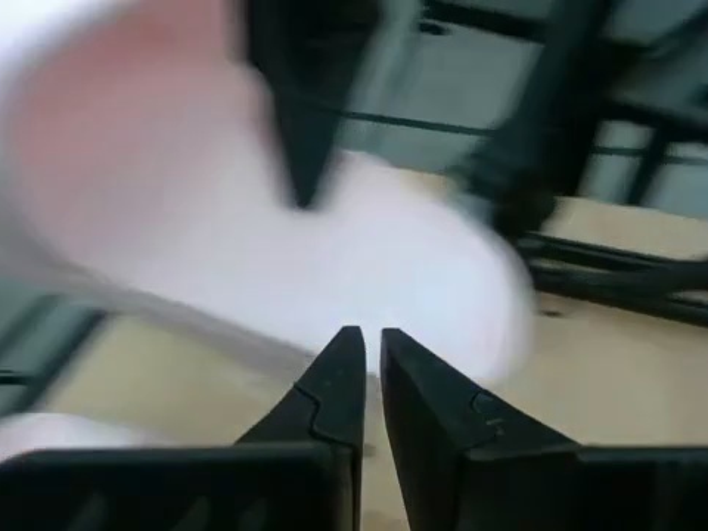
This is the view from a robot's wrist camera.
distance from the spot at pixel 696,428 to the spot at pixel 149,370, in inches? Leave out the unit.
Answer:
20.6
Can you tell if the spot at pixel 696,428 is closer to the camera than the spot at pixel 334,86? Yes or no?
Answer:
no
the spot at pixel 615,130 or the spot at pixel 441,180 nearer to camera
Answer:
spot at pixel 441,180
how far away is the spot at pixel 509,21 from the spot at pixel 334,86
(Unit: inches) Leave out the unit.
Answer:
30.1
